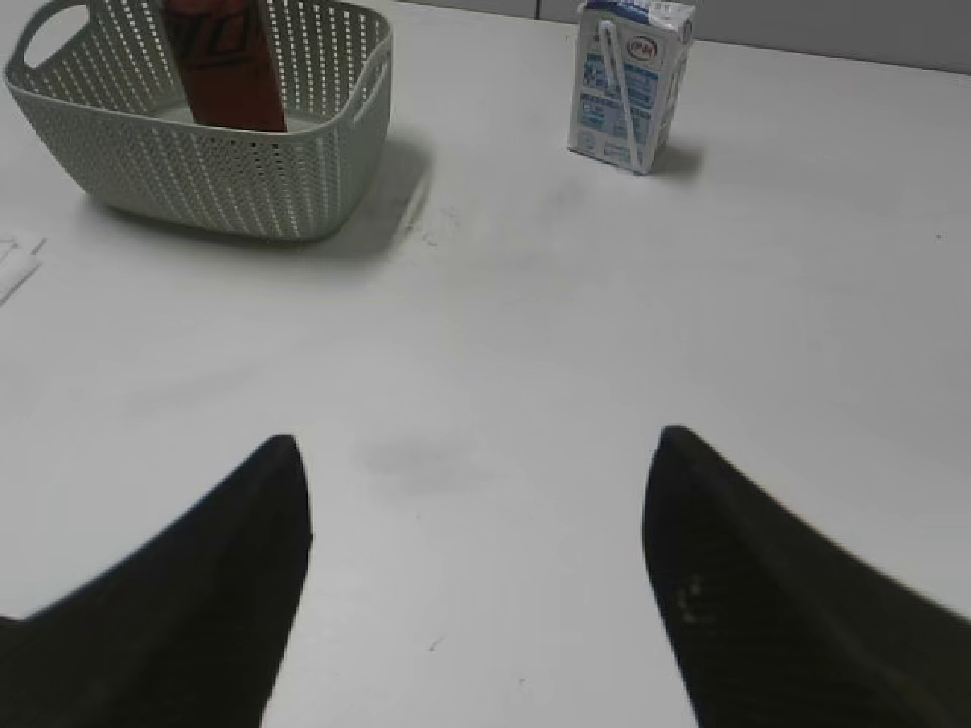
Give the vertical distance between the gripper's pointing direction and the cola in the hand-mounted camera view.
A. 36 mm down B. 36 mm up
=> B
How far are the tips of the gripper jaws from the basket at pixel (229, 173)?
A. 327 mm B. 695 mm
=> A
Which way should I jog the tool to line it up with the cola, left or right?
A. left B. right
=> A
